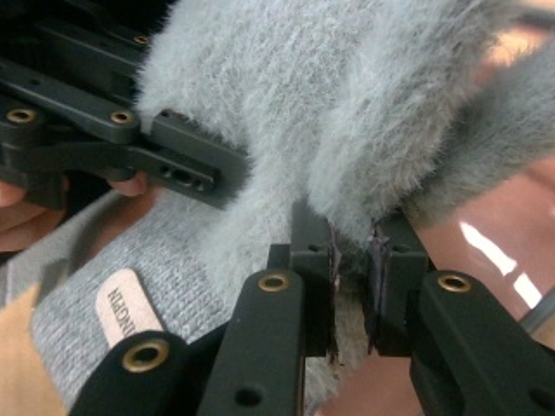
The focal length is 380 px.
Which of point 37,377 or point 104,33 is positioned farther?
point 37,377

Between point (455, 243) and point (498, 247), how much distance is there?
2.3 centimetres

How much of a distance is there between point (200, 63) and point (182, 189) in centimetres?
4.0

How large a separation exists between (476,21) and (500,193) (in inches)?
7.10

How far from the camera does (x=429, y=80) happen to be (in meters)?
0.072

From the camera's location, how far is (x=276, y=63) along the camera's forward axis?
107 millimetres

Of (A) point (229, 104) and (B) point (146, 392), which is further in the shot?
(A) point (229, 104)

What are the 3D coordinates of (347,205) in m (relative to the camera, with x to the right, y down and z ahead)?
(0.016, -0.001, 0.085)

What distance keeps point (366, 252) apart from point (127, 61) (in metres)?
0.108

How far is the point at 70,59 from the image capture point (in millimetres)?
137

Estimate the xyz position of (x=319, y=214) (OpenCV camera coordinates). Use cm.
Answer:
(1.0, 0.1, 8.7)

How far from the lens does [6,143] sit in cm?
9.6

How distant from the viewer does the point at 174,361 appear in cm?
5.7

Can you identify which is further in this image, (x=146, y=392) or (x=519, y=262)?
(x=519, y=262)

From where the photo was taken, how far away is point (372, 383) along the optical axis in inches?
7.48

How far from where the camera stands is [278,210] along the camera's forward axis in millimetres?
108

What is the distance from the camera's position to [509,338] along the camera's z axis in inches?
2.12

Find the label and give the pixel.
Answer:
[122, 314]
